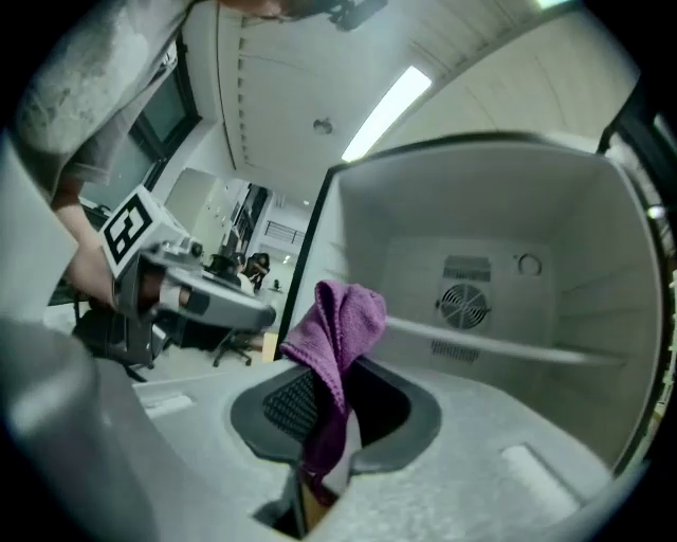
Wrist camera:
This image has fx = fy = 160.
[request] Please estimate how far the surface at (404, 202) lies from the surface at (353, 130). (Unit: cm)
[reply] 198 centimetres.
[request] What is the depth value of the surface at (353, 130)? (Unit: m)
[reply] 1.49 metres.
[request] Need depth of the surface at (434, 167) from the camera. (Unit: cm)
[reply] 16 centimetres.
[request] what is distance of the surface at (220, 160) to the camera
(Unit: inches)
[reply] 67 inches.
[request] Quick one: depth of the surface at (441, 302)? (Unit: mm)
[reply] 268 millimetres.
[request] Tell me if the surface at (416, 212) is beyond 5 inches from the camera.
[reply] Yes.
